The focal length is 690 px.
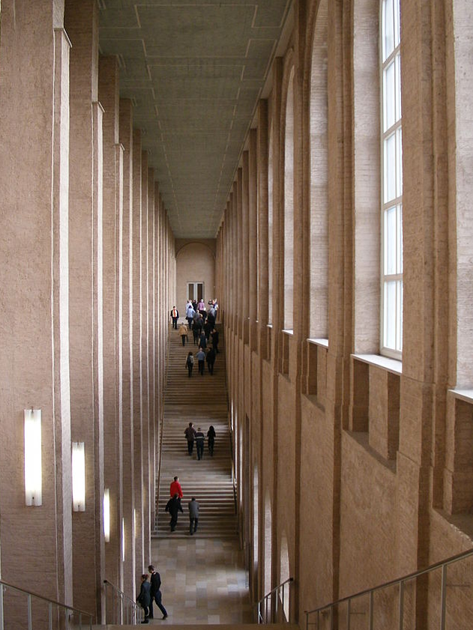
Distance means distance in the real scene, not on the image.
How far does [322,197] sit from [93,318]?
3.94 metres

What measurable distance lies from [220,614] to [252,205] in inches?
422

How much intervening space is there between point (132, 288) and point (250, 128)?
213 inches

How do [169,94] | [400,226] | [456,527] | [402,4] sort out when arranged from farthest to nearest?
1. [169,94]
2. [400,226]
3. [402,4]
4. [456,527]

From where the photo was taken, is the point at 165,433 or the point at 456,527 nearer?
the point at 456,527

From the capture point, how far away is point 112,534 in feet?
45.0

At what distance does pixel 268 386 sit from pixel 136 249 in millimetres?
6688

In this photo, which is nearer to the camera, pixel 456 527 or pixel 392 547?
pixel 456 527

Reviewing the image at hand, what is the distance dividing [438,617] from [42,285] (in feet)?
17.4

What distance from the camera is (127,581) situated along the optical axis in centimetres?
1606

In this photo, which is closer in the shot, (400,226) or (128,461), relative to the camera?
(400,226)

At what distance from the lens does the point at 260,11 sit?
11060mm

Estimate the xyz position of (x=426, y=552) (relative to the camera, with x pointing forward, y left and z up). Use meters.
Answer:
(4.92, -1.35, -1.68)

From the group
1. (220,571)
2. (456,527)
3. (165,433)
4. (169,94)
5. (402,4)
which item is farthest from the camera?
(165,433)

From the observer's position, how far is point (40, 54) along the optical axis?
776cm

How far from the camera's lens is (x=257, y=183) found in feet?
57.3

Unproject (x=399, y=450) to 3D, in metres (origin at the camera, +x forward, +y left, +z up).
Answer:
(5.44, -1.28, -1.06)

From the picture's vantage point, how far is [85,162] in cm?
1027

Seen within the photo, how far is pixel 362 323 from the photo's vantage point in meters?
7.32

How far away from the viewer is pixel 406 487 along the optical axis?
207 inches

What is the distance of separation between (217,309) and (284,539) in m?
32.5

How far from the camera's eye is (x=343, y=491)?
7683mm

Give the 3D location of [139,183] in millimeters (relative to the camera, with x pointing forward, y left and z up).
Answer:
(18885, 2692, 3623)
